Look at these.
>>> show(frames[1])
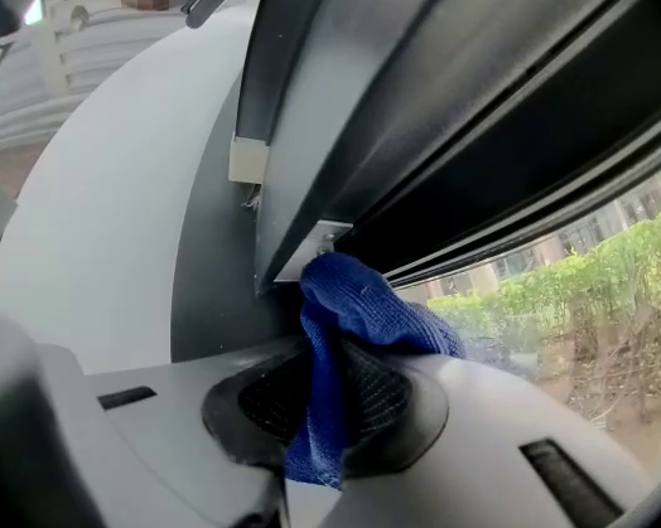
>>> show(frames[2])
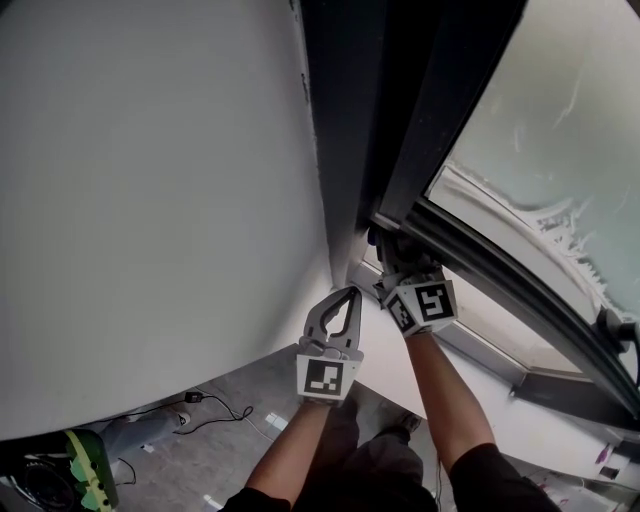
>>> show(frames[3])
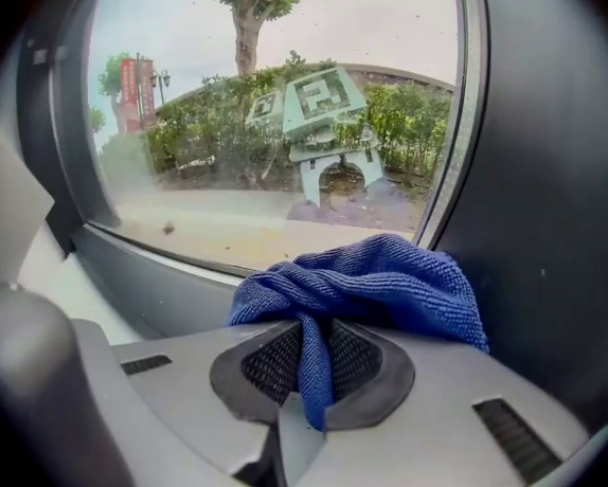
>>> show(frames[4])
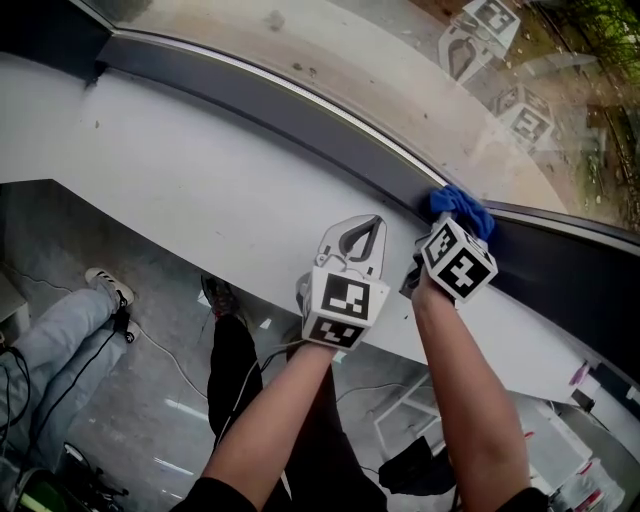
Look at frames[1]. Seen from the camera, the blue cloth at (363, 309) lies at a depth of 9 cm.
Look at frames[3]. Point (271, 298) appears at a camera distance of 9 cm.
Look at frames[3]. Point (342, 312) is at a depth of 9 cm.
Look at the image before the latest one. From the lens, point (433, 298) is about 6 cm away.
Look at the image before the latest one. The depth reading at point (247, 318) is 8 cm.
